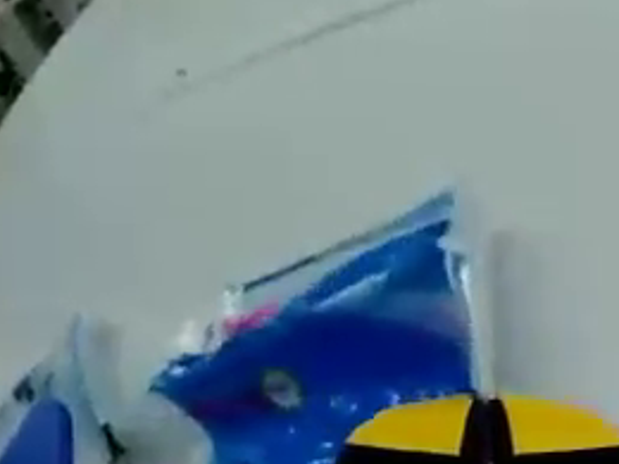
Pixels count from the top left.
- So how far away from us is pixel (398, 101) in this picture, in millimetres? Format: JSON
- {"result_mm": 262}
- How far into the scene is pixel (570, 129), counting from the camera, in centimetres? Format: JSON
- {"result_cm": 19.6}
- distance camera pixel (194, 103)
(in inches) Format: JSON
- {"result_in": 15.0}
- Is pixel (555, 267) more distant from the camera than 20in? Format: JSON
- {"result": false}
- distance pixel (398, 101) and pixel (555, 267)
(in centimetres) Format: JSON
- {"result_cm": 13.4}
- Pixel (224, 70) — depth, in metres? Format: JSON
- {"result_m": 0.390}
